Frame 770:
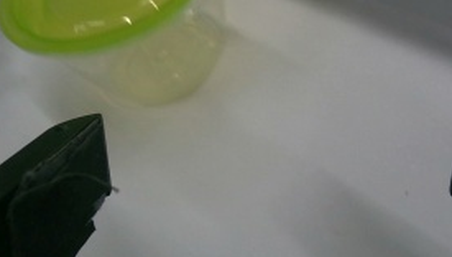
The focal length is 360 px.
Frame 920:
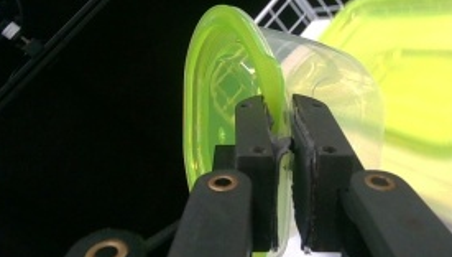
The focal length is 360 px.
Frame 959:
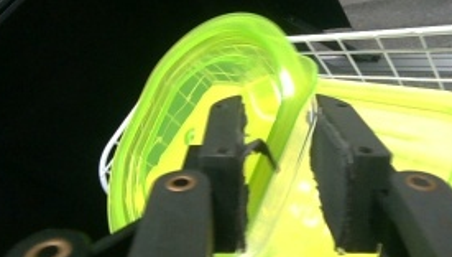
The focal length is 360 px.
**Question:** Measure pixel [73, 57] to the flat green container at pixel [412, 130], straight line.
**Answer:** ~43.9 inches.

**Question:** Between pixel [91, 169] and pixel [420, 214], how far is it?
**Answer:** ~48.9 inches.

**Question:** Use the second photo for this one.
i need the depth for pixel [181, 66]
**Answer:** ~48.8 inches.

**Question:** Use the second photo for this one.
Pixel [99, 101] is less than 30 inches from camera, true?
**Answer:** No.

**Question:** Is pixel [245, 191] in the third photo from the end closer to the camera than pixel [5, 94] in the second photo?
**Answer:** Yes.

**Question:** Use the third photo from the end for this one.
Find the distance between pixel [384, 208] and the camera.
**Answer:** ~5.3 inches.

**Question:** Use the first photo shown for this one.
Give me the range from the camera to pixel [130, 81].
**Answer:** ~8.1 inches.

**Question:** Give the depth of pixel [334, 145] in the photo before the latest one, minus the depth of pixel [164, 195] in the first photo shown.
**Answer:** -3.3 inches.

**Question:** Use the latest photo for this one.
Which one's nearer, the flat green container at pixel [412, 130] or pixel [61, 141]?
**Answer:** The flat green container at pixel [412, 130].

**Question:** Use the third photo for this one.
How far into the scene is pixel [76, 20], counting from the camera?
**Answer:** ~42.6 inches.

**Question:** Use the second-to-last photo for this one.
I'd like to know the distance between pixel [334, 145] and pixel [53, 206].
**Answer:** ~50.0 inches.

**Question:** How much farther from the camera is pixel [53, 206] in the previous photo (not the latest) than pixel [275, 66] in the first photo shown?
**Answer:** 39.6 inches.

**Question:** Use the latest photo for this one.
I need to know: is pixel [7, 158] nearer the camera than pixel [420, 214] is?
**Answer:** No.

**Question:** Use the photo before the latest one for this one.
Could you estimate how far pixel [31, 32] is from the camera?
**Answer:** ~40.7 inches.

